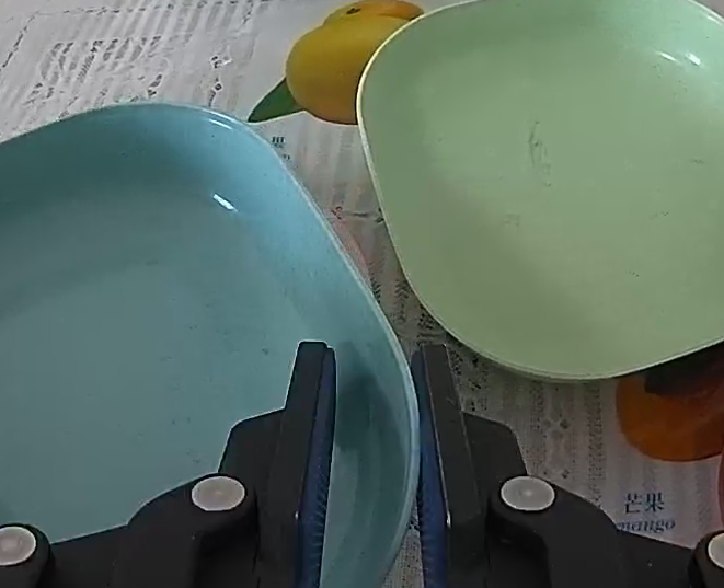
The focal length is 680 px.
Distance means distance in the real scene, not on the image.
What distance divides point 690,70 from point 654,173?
5.0cm

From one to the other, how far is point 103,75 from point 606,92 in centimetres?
21.1

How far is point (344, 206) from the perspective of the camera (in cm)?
22.1

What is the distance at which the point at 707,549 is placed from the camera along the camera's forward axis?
0.07 meters

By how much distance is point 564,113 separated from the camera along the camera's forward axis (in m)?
0.23

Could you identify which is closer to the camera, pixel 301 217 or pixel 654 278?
pixel 301 217

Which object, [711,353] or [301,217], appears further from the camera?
[711,353]

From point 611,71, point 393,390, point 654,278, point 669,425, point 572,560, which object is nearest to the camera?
point 572,560

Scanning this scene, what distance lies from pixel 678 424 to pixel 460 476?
116 mm

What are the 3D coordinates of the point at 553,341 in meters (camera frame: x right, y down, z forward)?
(0.055, 0.015, 0.190)

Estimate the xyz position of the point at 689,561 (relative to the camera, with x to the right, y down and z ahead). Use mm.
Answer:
(39, 34, 71)

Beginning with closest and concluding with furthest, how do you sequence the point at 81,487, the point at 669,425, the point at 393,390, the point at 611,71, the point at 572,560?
1. the point at 572,560
2. the point at 393,390
3. the point at 81,487
4. the point at 669,425
5. the point at 611,71

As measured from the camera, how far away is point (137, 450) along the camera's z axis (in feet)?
0.48

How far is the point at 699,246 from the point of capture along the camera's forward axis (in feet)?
0.65

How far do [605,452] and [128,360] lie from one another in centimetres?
12.6

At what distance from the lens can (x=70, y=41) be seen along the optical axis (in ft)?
0.94

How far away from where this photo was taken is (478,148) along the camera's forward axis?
22.7 cm

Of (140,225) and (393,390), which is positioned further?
(140,225)

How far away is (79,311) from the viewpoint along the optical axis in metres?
0.17

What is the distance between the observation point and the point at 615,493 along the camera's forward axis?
0.17m

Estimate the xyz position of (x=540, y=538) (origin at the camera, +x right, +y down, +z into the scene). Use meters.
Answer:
(0.021, 0.029, 0.074)

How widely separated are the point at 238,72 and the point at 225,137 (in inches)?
3.91

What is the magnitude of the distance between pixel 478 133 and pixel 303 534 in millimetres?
179
